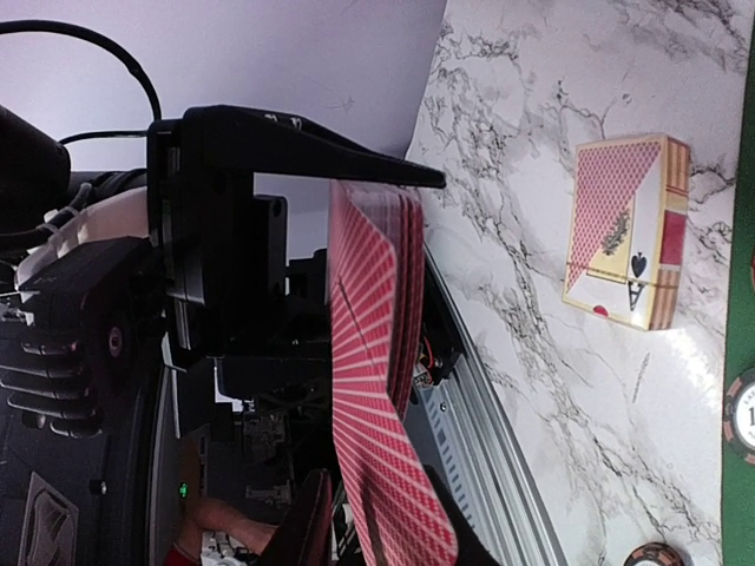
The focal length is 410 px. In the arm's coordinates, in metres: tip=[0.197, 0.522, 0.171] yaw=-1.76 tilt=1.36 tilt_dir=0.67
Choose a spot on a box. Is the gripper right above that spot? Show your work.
Box: at (632, 179)
Spot straight below the gripper: (702, 411)
Error right in the image ≈ -0.007 m
Error up in the image ≈ 0.112 m
Image right, in the arm's axes = (cos(yaw), sin(yaw)) = (cos(-1.76), sin(-1.76)) = (-0.188, -0.982)
Image up, in the arm's axes = (-sin(yaw), cos(yaw)) = (0.982, -0.188)
Move = error right × image right + error up × image up = -0.007 × (-0.188, -0.982) + 0.112 × (0.982, -0.188) = (0.111, -0.014) m
New position = tip + move = (0.197, 0.522) + (0.111, -0.014) = (0.308, 0.508) m
Distance to move = √(0.111² + (-0.014)²) = 0.112 m
Lined up (within 0.02 m)? 0.112 ≥ 0.02, so no
